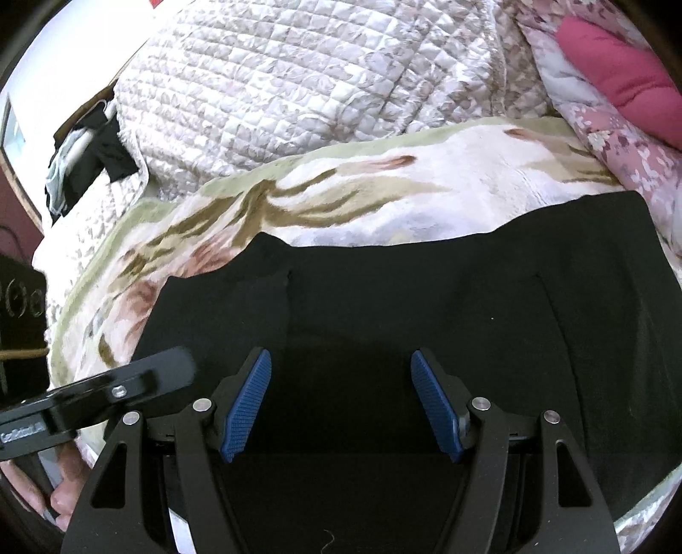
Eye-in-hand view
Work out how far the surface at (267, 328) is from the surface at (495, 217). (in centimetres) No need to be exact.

~19cm

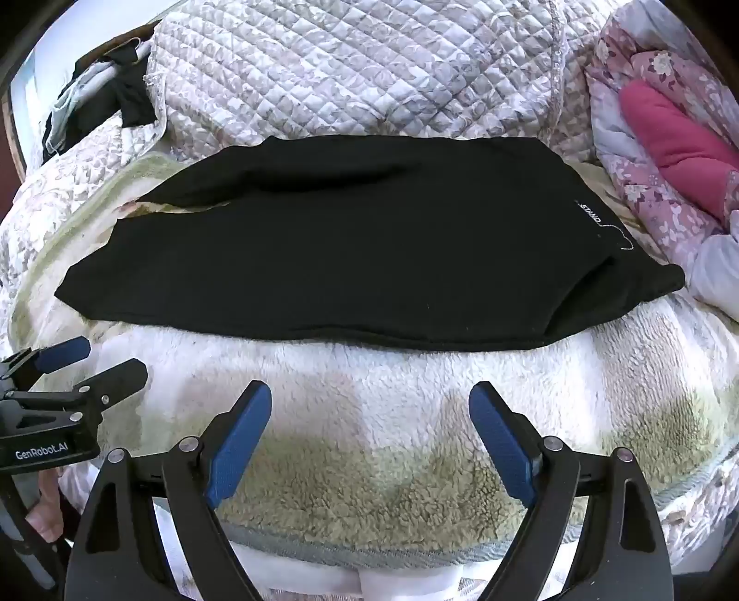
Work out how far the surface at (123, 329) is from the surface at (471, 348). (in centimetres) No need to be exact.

~26cm

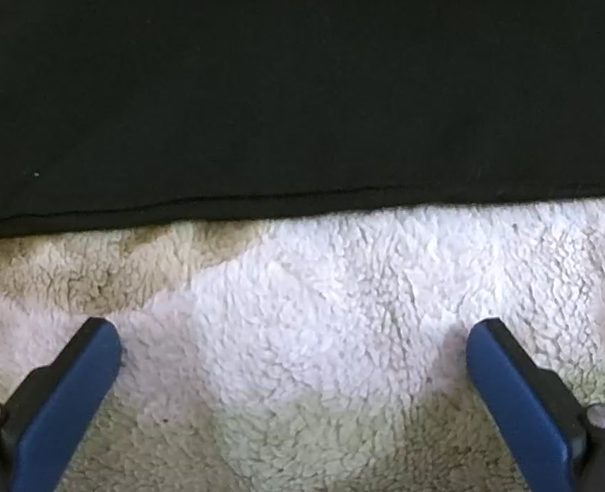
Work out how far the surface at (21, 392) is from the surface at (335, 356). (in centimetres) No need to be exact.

~8cm

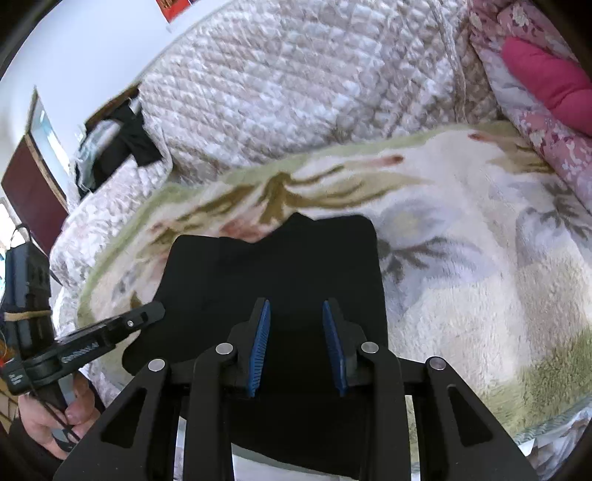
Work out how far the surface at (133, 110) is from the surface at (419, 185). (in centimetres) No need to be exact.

~82cm

